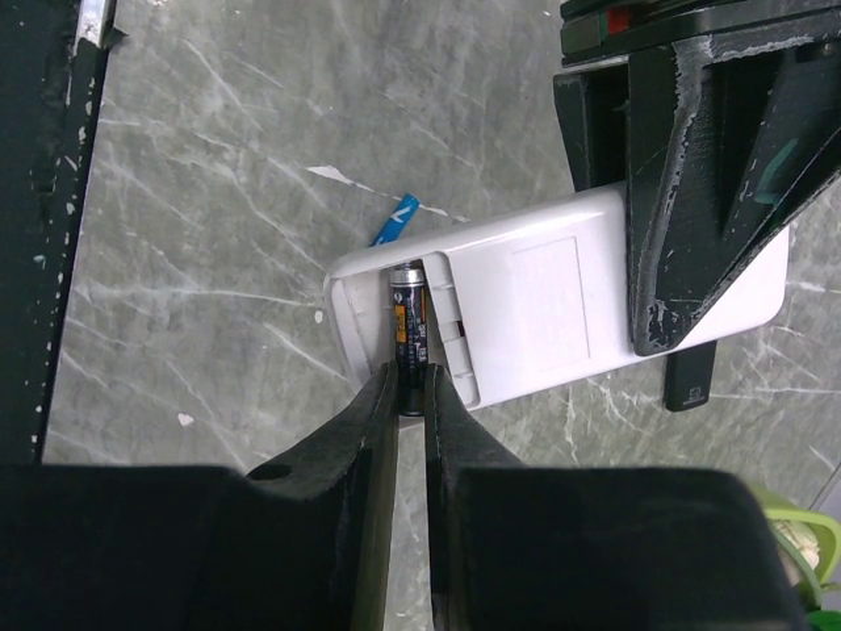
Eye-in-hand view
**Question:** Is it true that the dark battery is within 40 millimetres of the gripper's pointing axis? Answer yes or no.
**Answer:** yes

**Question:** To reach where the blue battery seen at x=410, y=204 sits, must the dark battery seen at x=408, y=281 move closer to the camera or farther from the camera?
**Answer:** farther

